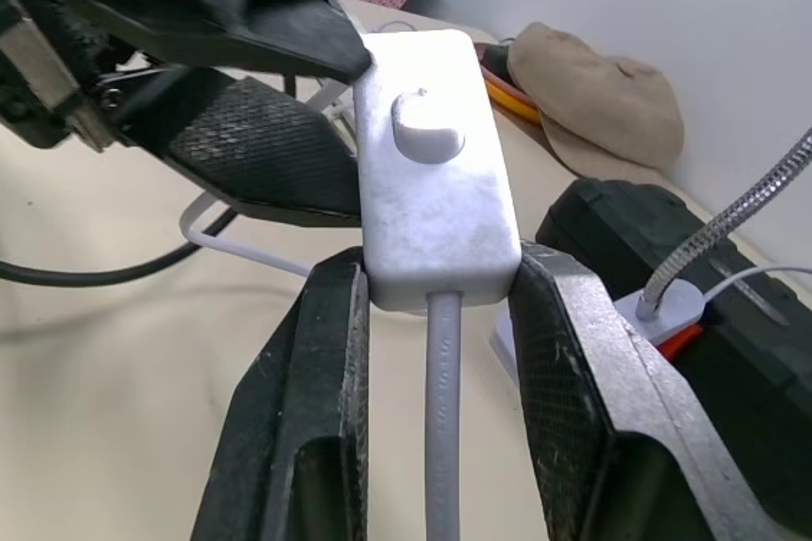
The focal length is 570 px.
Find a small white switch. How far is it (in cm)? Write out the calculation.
Location: (429, 138)
Edges: (407, 92), (440, 162)
Size in pixels = √((440 − 407)² + (162 − 92)²) = 77 px
Actual size ≈ 1.4 cm
Depth = focal length × actual size / size in pixels = 570 × 1.4 / 77 = 10.4 cm
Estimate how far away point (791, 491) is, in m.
0.282
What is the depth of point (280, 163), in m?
0.133
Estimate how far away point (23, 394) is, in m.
0.192
